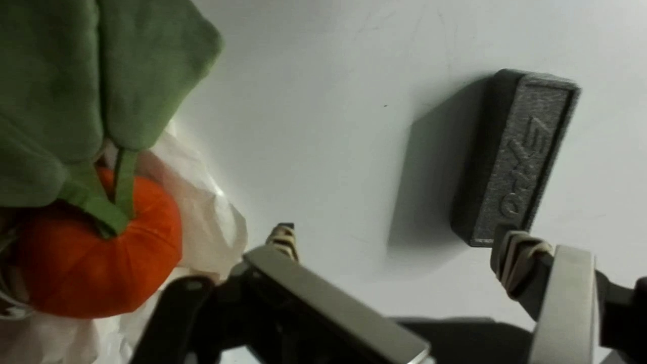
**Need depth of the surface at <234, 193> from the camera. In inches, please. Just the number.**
10.2

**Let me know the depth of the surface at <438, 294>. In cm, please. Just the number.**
33.0

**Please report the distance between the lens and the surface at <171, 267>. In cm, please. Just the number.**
21.4

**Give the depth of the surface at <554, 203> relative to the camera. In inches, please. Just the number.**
12.1

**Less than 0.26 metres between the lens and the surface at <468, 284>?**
no

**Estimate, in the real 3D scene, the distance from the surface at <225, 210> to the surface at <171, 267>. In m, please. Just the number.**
0.050

